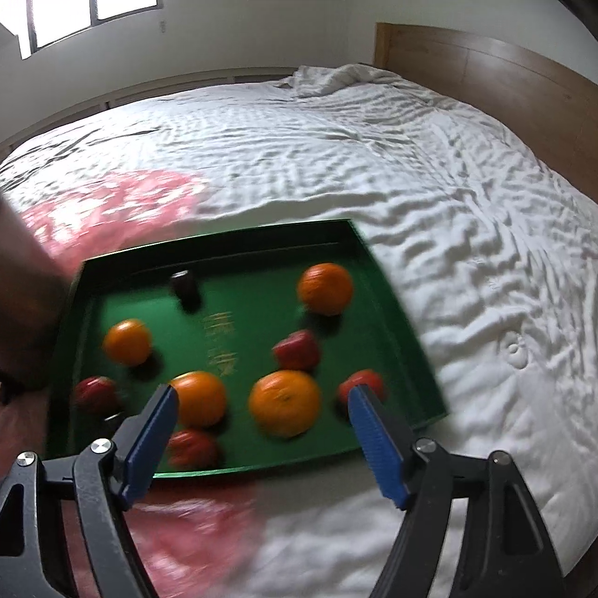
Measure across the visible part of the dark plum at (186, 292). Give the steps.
Real span ≈ 3.7 cm
Endpoints: (178, 271), (193, 308)
Apparent span = sqrt((193 - 178)^2 + (308 - 271)^2) = 40 px
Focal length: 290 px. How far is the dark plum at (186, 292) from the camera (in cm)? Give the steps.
Depth = focal length * real span / apparent span = 290 * 3.7 / 40 = 26.8 cm
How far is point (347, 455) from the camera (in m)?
0.17
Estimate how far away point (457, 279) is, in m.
0.26
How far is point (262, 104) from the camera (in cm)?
74.3
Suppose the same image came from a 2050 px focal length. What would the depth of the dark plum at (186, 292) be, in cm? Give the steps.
Depth = focal length * real span / apparent span = 2050 * 3.7 / 40 = 189.6 cm
